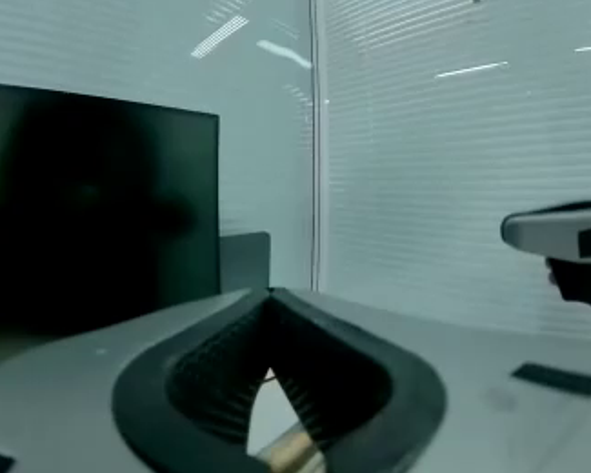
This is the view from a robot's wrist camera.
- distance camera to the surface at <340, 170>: 0.787 m.
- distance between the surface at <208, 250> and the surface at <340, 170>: 0.518 m.
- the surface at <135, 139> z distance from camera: 0.291 m.
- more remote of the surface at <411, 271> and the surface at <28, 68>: The surface at <411, 271>.
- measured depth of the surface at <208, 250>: 0.393 m.
